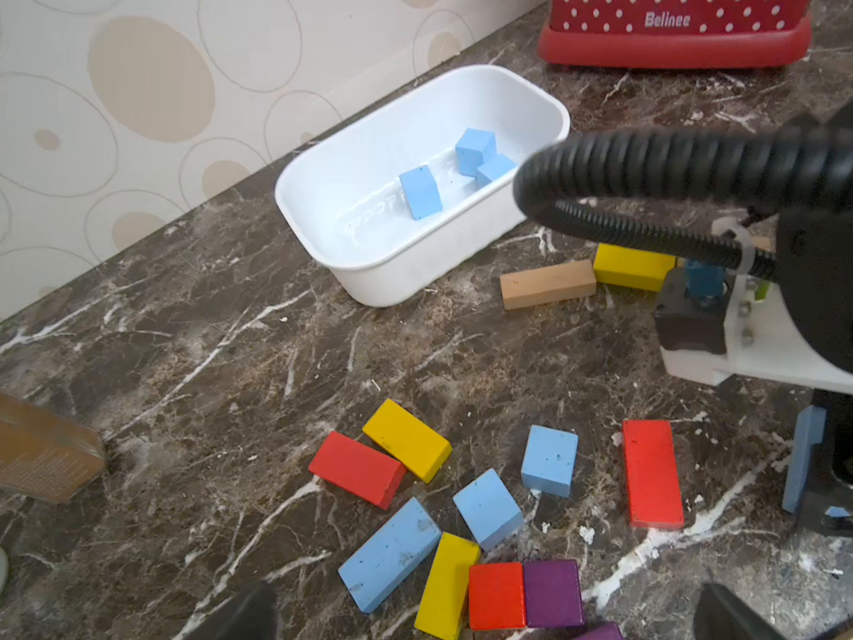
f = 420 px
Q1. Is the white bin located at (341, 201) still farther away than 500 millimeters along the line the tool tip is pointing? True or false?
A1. False

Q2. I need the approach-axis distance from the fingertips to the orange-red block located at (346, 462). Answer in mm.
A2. 166 millimeters

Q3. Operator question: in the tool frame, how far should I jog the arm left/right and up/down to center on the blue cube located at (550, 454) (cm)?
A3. 3.9 centimeters right; 7.1 centimeters down

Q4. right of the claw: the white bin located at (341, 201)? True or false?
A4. False

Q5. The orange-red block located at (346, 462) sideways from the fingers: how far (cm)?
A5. 9.5 centimeters left

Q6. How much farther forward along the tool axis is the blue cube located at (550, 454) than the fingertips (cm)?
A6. 14.2 centimeters

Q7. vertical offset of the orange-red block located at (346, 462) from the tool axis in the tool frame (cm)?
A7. 9.7 centimeters down

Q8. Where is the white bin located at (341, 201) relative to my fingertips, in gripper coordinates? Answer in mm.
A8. 144 millimeters left; 35 millimeters up; 384 millimeters forward

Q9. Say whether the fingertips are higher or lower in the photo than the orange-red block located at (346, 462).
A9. Lower

